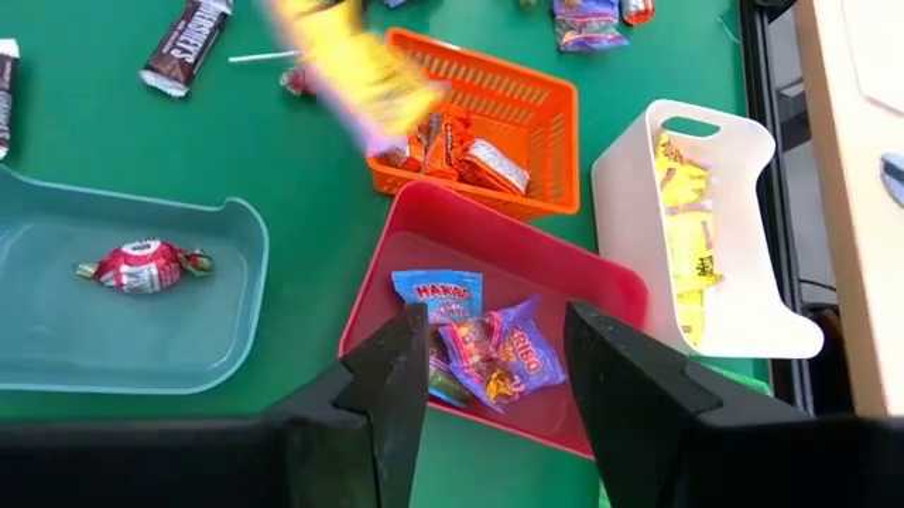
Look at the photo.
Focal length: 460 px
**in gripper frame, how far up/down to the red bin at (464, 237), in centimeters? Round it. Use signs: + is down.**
5

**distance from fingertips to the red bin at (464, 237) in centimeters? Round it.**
22

